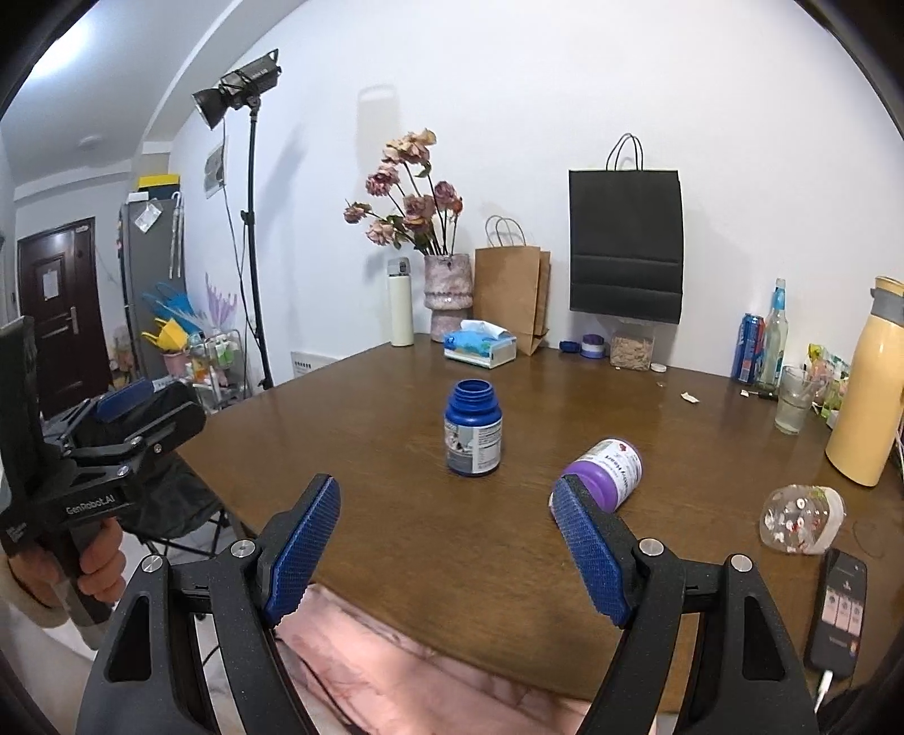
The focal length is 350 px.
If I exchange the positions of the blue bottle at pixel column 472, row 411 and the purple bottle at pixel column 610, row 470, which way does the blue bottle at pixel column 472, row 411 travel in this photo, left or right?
Right
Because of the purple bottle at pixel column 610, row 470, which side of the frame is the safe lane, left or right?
Left
